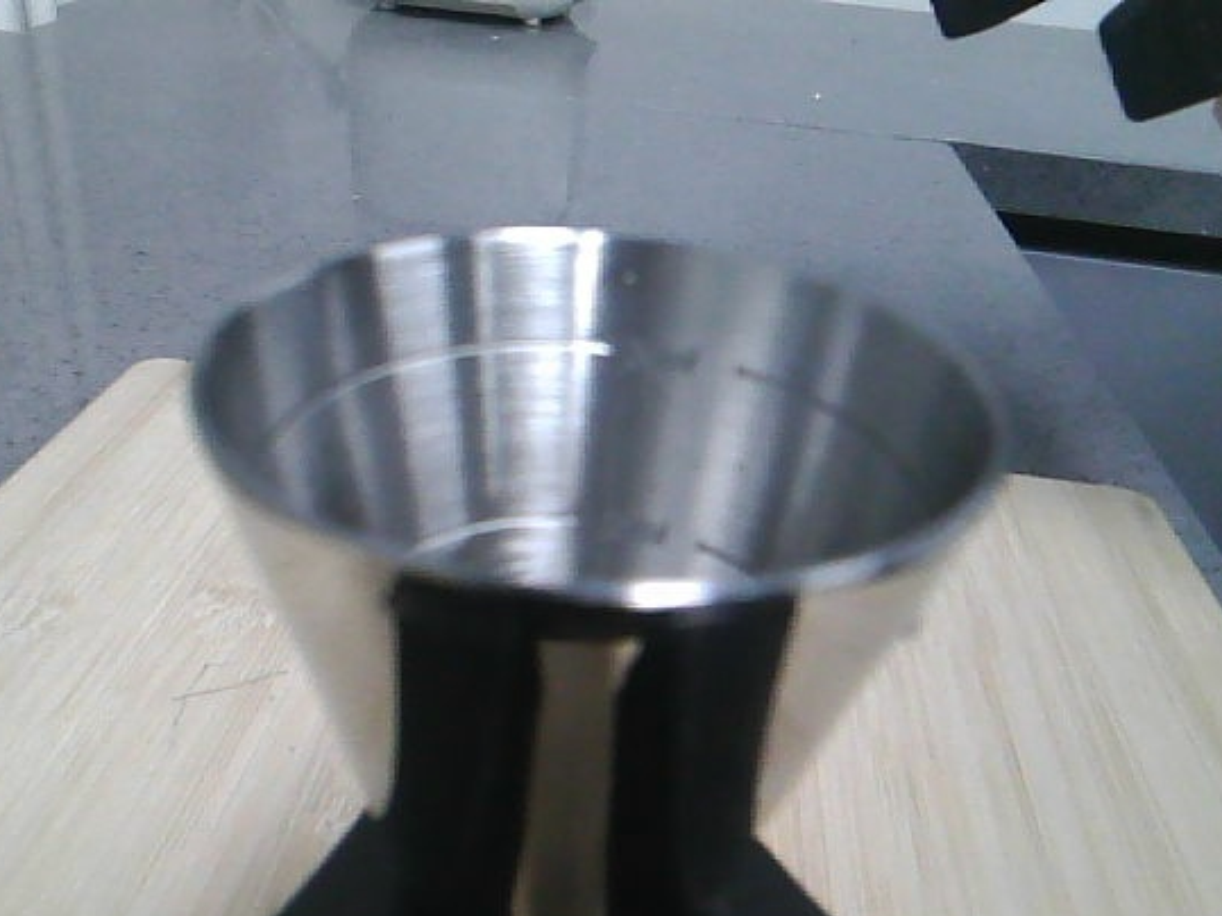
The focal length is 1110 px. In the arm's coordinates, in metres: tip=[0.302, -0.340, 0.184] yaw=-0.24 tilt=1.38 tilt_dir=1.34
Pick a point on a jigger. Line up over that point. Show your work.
Jigger: pixel (597, 504)
Spot straight below the gripper: (546, 816)
Gap right in the picture ≈ 0.002 m
Gap up in the picture ≈ -0.007 m (measured parallel to the ground, though from here the point appears above the landing spot)
Picture right, in the arm's axes = (cos(yaw), sin(yaw)) = (cos(-0.24), sin(-0.24)) = (0.971, -0.238)
Picture up, in the arm's axes = (-sin(yaw), cos(yaw)) = (0.238, 0.971)
Move = gap right · picture right + gap up · picture up = 0.002 · (0.971, -0.238) + (-0.007) · (0.238, 0.971) = (0.000, -0.007) m
Target = tip + move = (0.302, -0.340) + (0.000, -0.007) = (0.302, -0.347) m
Length of the move = √(0.000² + (-0.007)²) = 0.007 m
Lined up before the move (within 0.02 m)? 0.007 < 0.02, so yes
